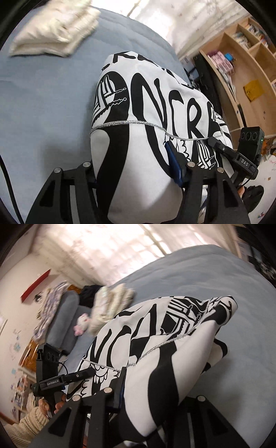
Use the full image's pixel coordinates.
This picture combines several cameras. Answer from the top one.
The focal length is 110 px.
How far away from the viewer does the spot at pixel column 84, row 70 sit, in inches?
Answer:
I'd estimate 10.0in.
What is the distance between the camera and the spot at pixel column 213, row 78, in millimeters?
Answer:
Maybe 870mm.
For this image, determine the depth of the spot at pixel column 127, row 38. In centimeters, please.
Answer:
46.3cm or so.
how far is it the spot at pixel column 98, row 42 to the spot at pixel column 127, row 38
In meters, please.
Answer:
I get 0.211m.
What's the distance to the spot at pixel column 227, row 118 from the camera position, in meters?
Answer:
Close to 0.844m.
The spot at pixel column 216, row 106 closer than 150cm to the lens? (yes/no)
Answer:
yes
